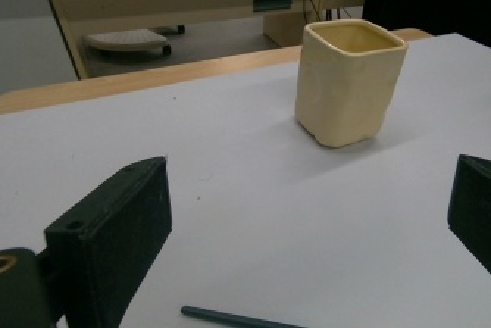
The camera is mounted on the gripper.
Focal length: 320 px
> From the image, estimate how long the cup really is. Use millimeters. Leave out the unit.
135
> Is the cup's width bigger than 51 mm? Write 1 for yes and 0 for no.
1
> Tell me the distance between the camera and the cup. Use millimeters. Leave out the unit.
270
